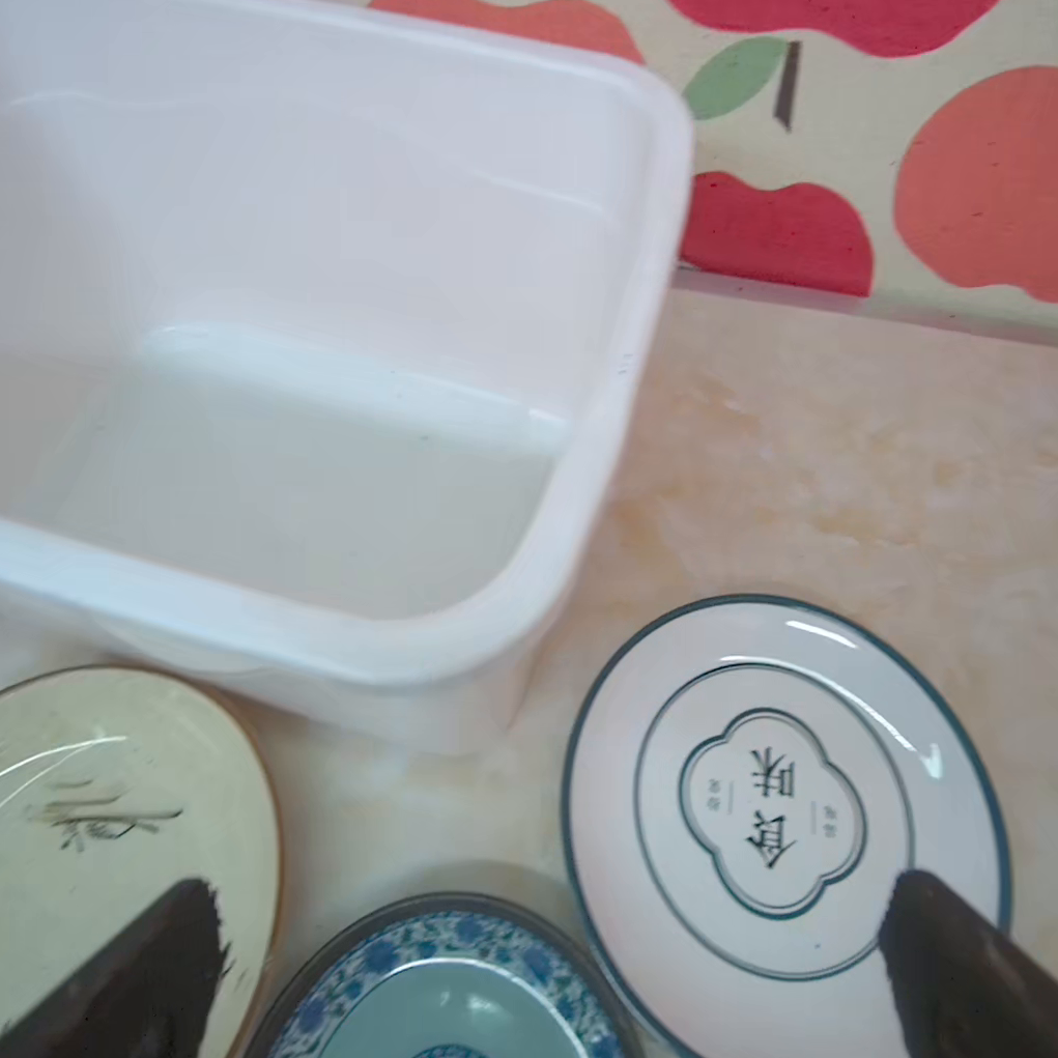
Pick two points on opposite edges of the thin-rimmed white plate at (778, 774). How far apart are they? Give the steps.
Physical size ≈ 18.6 cm
Edges: (664, 1034), (892, 650)
Size in pixels = √((892 - 664)² + (1034 - 650)²) = 447 px
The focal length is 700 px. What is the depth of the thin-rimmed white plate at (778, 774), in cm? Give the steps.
Depth = focal length · physical size / size in pixels = 700 · 18.6 / 447 = 29.1 cm
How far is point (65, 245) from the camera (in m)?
0.37
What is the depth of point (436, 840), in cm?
29.8
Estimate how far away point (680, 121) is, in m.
0.27
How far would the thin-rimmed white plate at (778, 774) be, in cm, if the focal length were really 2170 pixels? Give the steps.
Depth = focal length · physical size / size in pixels = 2170 · 18.6 / 447 = 90.3 cm
